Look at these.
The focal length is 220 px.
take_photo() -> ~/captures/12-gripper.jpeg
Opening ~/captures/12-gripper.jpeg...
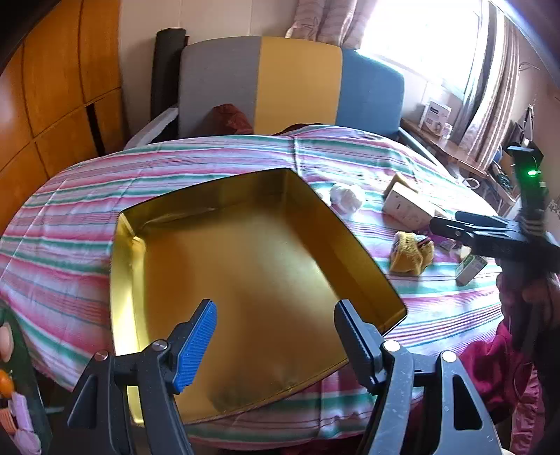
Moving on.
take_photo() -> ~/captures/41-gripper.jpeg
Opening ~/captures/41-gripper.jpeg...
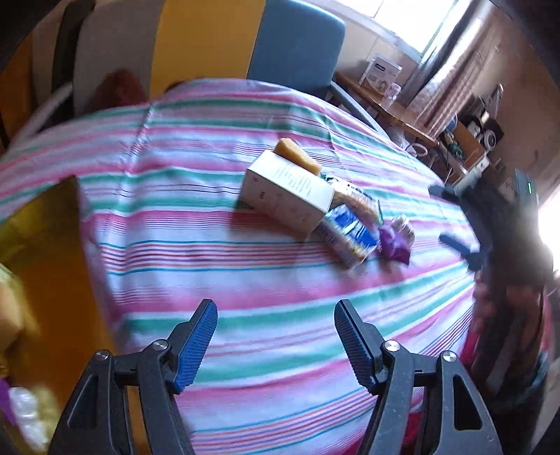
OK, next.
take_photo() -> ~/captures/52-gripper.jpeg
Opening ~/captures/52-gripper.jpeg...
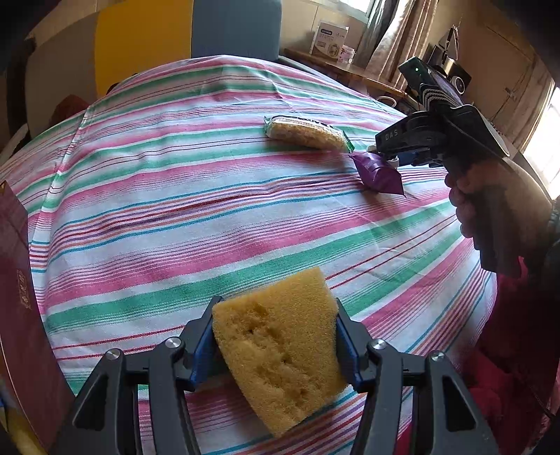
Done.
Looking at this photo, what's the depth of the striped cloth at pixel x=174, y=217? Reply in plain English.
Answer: 14.8 cm from the camera.
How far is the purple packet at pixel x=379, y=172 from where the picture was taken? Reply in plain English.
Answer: Maybe 18.8 cm.
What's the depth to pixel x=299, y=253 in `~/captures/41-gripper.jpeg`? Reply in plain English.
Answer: 24.2 cm from the camera.
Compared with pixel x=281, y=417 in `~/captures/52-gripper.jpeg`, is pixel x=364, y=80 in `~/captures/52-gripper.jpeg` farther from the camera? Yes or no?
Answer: yes
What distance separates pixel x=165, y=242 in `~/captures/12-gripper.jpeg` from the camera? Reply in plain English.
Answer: 28.4 cm or so.
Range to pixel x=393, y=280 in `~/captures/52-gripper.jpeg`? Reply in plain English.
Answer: Estimated at 15.4 cm.
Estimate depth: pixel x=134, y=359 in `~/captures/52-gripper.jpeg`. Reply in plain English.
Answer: Pixel x=134, y=359 in `~/captures/52-gripper.jpeg` sits about 6.3 cm away.
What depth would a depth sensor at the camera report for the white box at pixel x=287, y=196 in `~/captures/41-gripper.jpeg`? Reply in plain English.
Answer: Close to 22.2 cm.
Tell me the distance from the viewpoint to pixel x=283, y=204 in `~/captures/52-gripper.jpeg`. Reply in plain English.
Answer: Around 17.6 cm.
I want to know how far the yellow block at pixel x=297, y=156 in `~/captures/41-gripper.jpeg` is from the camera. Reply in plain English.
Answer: The depth is 24.3 cm.
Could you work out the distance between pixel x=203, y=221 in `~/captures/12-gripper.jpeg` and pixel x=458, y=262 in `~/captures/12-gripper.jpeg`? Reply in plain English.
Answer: roughly 48.5 cm
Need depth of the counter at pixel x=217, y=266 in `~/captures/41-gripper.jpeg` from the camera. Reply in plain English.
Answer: Roughly 20.2 cm from the viewpoint.
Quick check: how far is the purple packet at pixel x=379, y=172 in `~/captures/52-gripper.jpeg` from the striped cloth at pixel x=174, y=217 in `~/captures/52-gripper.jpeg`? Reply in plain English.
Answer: I'd say 19.0 cm.
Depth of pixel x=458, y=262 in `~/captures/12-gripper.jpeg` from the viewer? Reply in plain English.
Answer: Pixel x=458, y=262 in `~/captures/12-gripper.jpeg` sits about 32.0 cm away.
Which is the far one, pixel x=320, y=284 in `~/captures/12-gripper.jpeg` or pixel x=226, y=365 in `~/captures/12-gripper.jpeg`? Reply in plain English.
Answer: Pixel x=320, y=284 in `~/captures/12-gripper.jpeg`.
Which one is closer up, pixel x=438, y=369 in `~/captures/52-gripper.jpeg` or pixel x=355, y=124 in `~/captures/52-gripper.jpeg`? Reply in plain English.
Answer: Pixel x=438, y=369 in `~/captures/52-gripper.jpeg` is closer.
